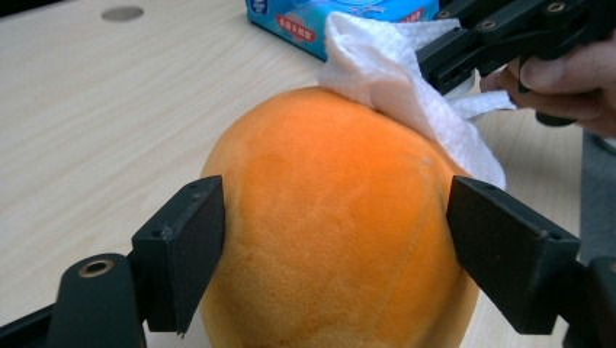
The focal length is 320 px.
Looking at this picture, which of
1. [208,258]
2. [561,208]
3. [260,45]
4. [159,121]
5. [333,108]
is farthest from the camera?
[260,45]

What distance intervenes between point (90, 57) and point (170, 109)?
0.131 m

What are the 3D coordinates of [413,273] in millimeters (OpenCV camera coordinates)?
(28, 26, 82)

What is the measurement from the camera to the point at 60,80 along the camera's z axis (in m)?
0.289

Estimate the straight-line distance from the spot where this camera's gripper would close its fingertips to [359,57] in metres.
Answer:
0.049

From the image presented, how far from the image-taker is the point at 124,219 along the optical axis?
7.67 inches

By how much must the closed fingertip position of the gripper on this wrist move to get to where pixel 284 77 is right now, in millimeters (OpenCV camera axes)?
(-33, -102, 199)

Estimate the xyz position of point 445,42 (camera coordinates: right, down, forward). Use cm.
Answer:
(5.7, -5.4, 12.9)

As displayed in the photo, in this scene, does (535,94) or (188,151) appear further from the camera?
(188,151)

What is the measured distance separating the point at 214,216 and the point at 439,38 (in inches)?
4.60

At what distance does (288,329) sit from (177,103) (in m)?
0.246

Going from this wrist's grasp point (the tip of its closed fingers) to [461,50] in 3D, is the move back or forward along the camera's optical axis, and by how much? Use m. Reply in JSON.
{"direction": "forward", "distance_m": 0.020}

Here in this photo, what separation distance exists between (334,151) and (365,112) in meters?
0.020

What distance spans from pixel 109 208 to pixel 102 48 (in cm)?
22.3

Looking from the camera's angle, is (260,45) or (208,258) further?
(260,45)

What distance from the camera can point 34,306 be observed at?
0.158 meters

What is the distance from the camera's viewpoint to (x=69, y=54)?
32.1cm

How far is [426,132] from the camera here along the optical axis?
0.100 m

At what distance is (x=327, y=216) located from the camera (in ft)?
0.275

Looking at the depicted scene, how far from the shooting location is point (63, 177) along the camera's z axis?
21.4 centimetres

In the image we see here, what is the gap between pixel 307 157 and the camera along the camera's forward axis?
9.0 cm

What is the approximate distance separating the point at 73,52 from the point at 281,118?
34.1 cm

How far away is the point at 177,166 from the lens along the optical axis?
22.6 cm

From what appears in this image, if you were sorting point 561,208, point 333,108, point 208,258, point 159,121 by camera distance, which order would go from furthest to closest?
1. point 159,121
2. point 561,208
3. point 333,108
4. point 208,258

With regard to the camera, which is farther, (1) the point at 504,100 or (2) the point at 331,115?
(1) the point at 504,100

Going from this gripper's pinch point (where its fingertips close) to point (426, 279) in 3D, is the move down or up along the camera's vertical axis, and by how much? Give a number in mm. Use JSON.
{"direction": "down", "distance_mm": 21}

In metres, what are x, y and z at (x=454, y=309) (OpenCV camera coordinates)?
(0.041, 0.038, 0.088)
